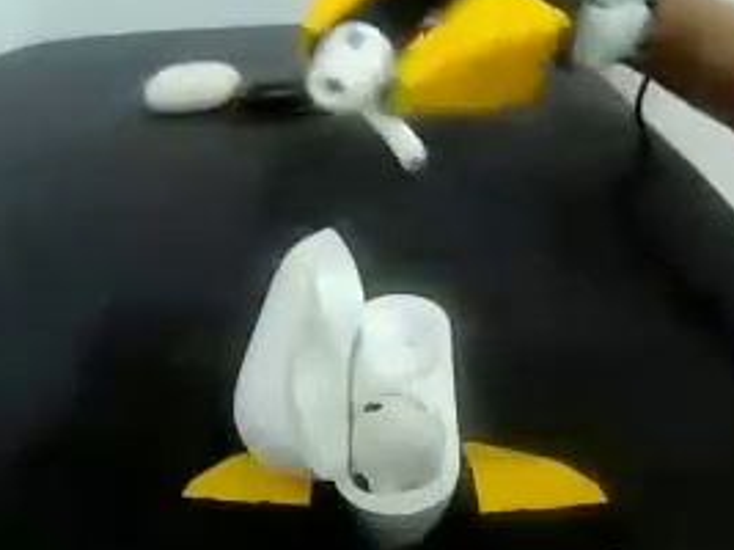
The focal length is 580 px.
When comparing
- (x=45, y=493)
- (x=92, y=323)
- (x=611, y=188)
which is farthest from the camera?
(x=611, y=188)

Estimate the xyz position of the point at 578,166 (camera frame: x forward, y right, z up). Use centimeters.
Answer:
(26.6, 10.2, 5.1)

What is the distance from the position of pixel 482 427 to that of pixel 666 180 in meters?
0.184

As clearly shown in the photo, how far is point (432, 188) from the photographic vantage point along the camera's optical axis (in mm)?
246

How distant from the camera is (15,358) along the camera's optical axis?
15.2 centimetres

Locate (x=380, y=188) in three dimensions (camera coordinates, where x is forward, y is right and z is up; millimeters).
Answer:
(247, 6, 37)

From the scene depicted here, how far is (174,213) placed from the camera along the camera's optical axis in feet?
0.754

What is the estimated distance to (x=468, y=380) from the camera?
149 mm

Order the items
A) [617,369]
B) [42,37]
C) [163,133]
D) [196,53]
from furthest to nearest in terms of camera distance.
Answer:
[42,37] > [196,53] > [163,133] > [617,369]

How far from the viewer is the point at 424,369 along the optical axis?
10.8 cm

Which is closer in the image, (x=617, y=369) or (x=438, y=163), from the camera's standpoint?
(x=617, y=369)

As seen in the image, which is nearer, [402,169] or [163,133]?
[402,169]

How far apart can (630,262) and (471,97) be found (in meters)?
0.103

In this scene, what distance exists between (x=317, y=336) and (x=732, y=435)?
4.18 inches

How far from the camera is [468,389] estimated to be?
14.6cm

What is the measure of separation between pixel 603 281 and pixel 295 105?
9.00 inches

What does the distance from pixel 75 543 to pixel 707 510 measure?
135 millimetres

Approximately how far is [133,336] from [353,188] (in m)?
0.119

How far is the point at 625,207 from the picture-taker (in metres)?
0.228

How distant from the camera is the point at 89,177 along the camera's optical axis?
0.865 feet

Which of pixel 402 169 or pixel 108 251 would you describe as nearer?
pixel 108 251

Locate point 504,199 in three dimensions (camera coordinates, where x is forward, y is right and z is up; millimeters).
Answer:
(235, 57, 31)

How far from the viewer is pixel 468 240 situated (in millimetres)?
208
